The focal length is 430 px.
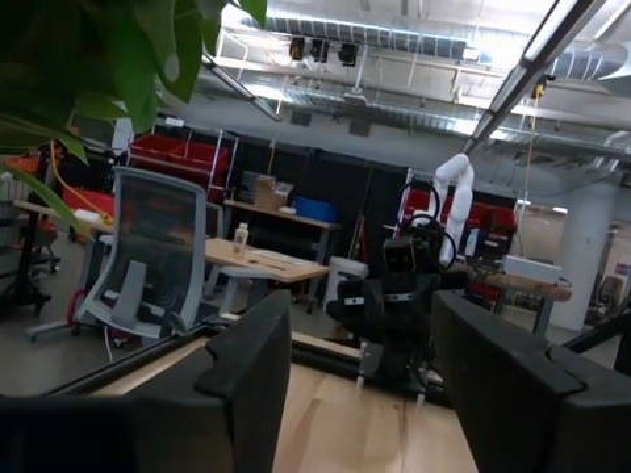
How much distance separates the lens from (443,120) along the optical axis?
502.4cm

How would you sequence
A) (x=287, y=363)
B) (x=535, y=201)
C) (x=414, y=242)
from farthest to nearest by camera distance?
(x=535, y=201) > (x=414, y=242) > (x=287, y=363)

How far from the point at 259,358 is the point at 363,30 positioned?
4.122 metres

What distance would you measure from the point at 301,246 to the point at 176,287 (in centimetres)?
292.3

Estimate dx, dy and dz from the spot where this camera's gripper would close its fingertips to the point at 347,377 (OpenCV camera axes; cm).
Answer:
(4.7, 24.0, 66.9)

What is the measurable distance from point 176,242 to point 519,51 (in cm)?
316.7

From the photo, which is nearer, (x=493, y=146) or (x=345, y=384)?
(x=345, y=384)

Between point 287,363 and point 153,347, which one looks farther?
point 153,347

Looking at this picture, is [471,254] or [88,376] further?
[471,254]

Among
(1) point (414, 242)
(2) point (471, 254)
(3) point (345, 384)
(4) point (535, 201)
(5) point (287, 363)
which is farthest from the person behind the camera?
(4) point (535, 201)

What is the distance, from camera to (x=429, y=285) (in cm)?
59.6

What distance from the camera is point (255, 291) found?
2.457m

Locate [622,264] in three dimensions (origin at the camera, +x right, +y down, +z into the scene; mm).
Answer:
(3735, 344, 5042)

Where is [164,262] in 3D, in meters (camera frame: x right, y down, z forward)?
(-0.636, 0.109, 1.812)

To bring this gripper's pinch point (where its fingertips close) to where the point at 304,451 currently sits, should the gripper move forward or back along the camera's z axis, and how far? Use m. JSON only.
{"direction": "forward", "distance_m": 0.398}

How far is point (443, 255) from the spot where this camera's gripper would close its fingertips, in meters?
0.595

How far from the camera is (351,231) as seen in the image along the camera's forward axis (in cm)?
470.1

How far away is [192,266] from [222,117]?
4.227 metres

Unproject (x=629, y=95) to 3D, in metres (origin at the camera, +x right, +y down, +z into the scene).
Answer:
(2.583, -1.164, 3.419)

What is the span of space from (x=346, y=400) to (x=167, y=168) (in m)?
4.797

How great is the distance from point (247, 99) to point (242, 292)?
394.9 cm

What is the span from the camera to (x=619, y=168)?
16.357 feet

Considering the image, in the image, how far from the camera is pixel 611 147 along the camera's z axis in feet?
14.795

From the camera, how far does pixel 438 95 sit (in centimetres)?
455.5

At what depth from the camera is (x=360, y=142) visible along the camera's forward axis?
17.717 ft

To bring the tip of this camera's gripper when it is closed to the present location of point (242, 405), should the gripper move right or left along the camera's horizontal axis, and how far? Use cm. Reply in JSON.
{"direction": "left", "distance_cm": 2.3}

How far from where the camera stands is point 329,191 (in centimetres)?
476.5
